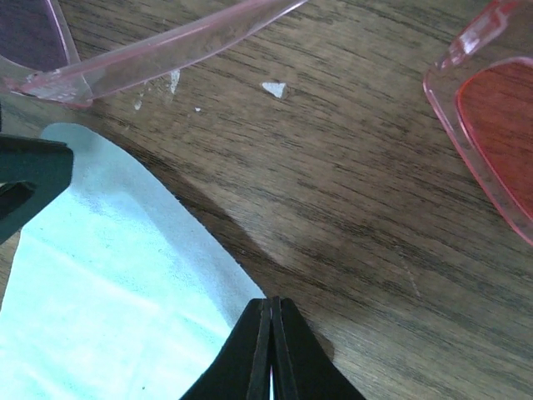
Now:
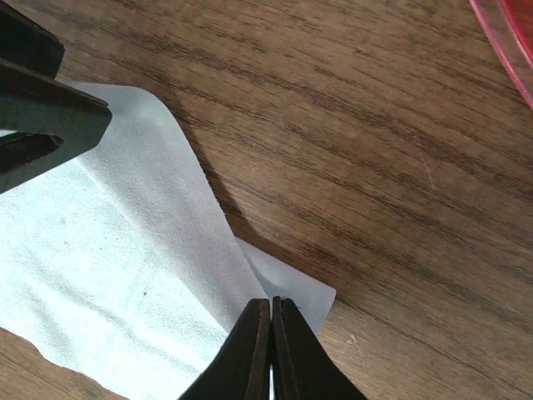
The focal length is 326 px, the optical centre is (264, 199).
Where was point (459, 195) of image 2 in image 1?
[443, 301]
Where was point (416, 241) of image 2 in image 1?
[404, 345]
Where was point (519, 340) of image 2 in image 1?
out of view
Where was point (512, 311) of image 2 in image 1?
out of view
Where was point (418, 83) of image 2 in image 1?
[397, 196]
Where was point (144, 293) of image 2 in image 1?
[143, 388]
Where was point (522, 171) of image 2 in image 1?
[504, 279]
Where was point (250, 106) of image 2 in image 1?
[238, 216]
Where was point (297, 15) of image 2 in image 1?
[279, 133]
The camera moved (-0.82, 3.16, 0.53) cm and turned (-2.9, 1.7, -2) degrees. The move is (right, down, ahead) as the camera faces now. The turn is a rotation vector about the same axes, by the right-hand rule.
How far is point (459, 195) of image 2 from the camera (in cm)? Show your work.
Same point in image 1: (443, 301)
Lens distortion: small
Without the rotation = (443, 301) rotated by (2.9, -1.7, 2) degrees = (425, 288)
Disparity in y = 288 - 195 = 93 px
Pixels from centre = 288 - 199 = 89 px
Depth = (focal length * move down - pixels from centre * move ahead) / disparity = (326 * 3.16 - 89 * 0.53) / 93 = (1030.16 - 47.17) / 93 = 982.99 / 93 = 10.6 cm
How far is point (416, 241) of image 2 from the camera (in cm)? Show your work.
Same point in image 1: (404, 345)
Lens distortion: small
Without the rotation = (404, 345) rotated by (2.9, -1.7, 2) degrees = (385, 328)
Disparity in y = 328 - 241 = 87 px
Pixels from centre = 328 - 199 = 129 px
Depth = (focal length * move down - pixels from centre * move ahead) / disparity = (326 * 3.16 - 129 * 0.53) / 87 = (1030.16 - 68.37) / 87 = 961.79 / 87 = 11.1 cm
